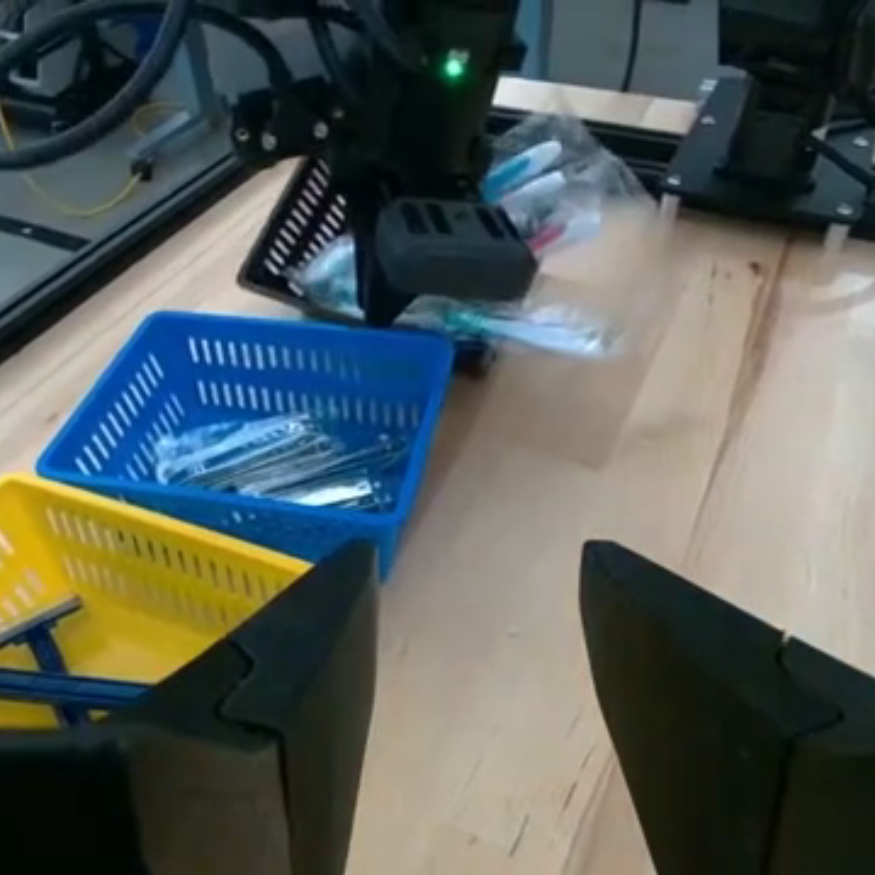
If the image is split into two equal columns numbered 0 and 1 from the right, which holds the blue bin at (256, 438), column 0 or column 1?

column 1

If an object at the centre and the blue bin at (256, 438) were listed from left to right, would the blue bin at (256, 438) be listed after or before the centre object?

before

